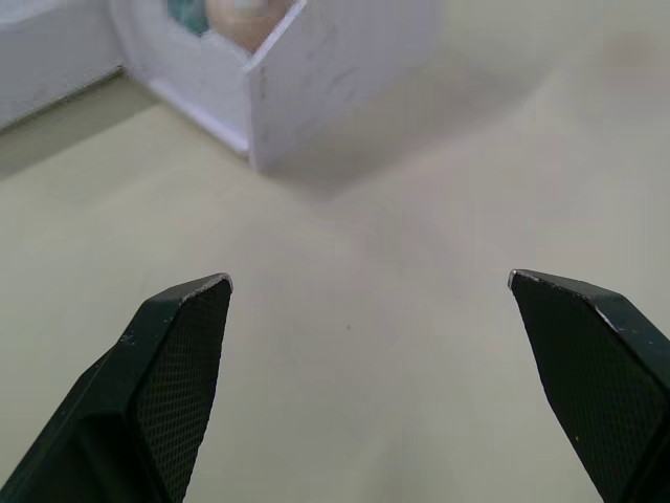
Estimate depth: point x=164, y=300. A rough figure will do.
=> 3in.
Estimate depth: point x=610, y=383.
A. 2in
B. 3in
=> B. 3in
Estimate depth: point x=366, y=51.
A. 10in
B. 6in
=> A. 10in
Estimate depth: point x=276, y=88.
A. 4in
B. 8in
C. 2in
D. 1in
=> B. 8in
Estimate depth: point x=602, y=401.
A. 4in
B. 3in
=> B. 3in
